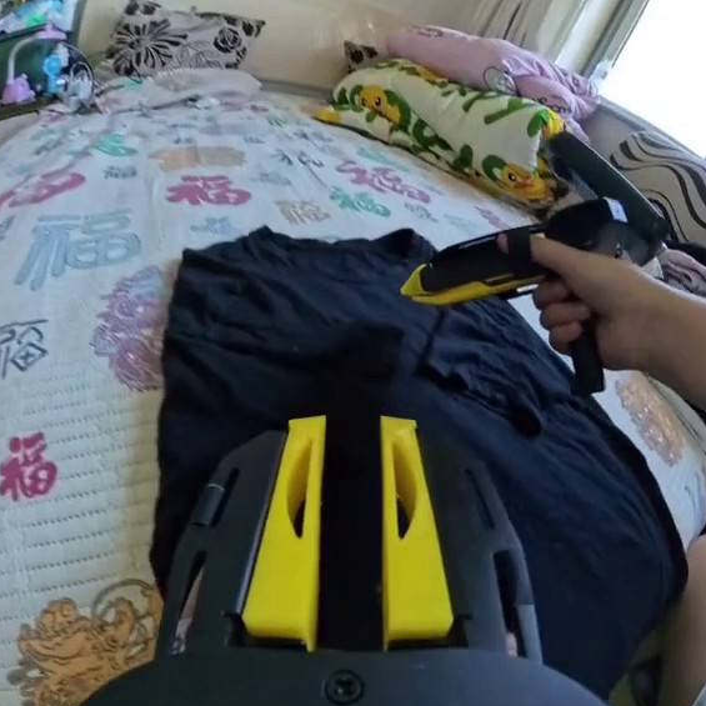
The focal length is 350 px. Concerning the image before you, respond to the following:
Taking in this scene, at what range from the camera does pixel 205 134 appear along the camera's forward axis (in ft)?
2.536

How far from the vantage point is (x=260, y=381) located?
27.5 cm

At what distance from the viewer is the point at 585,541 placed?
0.254 meters

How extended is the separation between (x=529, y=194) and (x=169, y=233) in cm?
119.7

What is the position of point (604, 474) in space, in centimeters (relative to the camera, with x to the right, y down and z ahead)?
(28.7, 12.5, 32.1)

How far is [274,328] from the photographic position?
323mm

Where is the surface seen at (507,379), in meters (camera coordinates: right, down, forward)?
(0.171, 0.025, 0.366)

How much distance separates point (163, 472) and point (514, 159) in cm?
124.1

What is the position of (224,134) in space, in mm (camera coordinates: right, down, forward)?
(-325, -579, 797)

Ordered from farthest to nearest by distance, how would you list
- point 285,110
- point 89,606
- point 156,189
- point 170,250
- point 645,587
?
point 285,110 > point 156,189 > point 170,250 > point 645,587 > point 89,606

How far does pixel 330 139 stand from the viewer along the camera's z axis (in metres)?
0.970

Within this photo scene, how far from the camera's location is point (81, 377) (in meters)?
0.236

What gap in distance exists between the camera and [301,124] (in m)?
1.049

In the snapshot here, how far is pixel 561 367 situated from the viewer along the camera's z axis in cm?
41.6

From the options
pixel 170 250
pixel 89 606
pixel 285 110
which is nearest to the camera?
pixel 89 606

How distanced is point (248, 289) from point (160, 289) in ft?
0.301

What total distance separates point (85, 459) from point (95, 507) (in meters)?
0.038

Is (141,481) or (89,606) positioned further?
(141,481)

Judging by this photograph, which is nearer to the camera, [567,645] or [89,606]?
[89,606]

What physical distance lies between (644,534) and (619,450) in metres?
0.111

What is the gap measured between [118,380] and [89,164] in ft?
1.814

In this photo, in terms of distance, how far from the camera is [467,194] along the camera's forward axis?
1005mm
